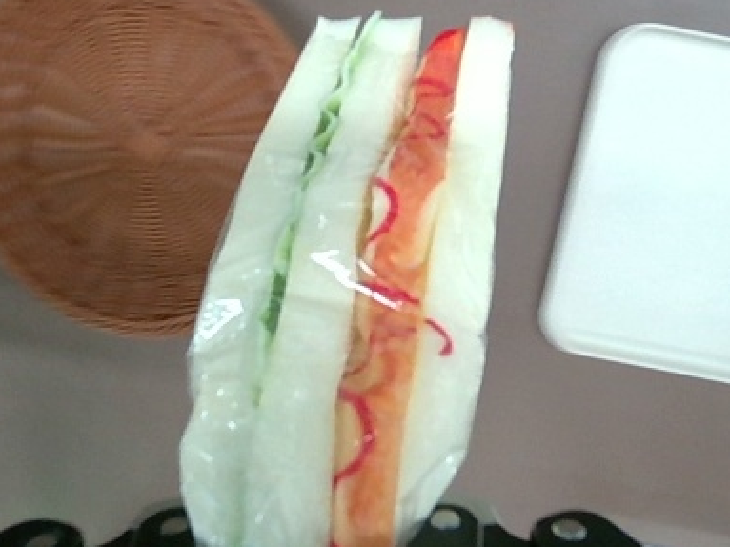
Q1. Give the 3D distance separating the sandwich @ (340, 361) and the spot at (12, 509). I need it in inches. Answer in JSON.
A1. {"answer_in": 28.6}

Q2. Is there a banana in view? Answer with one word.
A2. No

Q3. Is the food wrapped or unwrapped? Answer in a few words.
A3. wrapped in clear plastic

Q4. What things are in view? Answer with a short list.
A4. sandwich, basket, white tray, gripper

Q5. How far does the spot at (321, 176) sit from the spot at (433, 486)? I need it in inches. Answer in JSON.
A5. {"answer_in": 2.3}

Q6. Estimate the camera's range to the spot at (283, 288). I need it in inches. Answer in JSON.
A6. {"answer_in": 5.1}

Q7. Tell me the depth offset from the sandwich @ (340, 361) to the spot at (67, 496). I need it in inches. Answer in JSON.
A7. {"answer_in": 23.7}

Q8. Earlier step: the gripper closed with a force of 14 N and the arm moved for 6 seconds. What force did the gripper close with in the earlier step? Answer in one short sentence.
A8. The gripper closed with a force of 14 N.

